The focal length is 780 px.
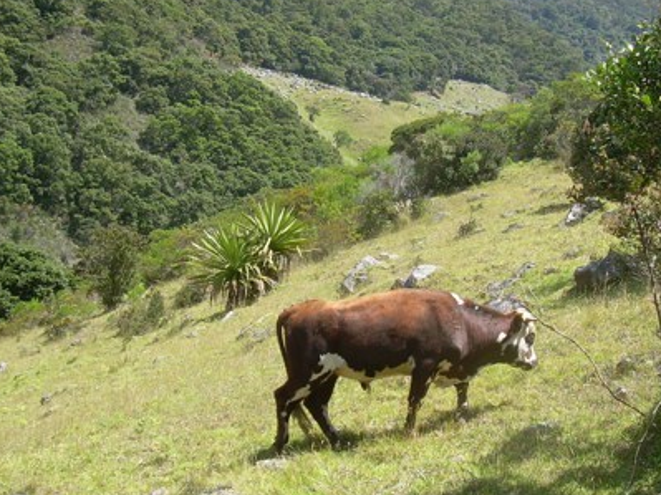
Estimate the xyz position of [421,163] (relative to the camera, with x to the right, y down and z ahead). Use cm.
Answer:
(434, -401, 3696)

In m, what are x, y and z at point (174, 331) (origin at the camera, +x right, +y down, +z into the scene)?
(-4.56, 2.48, 23.30)

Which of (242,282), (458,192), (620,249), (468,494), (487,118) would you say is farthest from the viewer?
(487,118)

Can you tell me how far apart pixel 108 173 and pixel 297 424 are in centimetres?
6821

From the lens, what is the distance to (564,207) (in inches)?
905

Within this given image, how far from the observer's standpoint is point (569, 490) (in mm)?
6619

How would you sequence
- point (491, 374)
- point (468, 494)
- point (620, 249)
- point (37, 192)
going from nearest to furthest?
point (468, 494) < point (491, 374) < point (620, 249) < point (37, 192)

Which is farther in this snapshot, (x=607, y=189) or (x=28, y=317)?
(x=28, y=317)

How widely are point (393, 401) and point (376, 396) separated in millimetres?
483

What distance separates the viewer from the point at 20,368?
2471 cm

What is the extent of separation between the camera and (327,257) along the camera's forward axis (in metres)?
28.5

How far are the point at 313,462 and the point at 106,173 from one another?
70231 millimetres

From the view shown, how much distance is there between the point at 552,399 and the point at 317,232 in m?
22.1

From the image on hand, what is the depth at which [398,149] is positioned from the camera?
53754 mm

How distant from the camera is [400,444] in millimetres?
8525

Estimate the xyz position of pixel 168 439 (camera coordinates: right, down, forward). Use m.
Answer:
(-2.32, 2.76, 11.38)

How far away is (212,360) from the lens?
17.1 m

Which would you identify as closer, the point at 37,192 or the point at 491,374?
the point at 491,374

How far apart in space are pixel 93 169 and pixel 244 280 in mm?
55822

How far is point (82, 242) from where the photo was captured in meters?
70.3

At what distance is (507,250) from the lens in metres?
18.6

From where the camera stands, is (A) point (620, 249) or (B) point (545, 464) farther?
(A) point (620, 249)

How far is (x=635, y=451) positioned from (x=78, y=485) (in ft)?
22.6
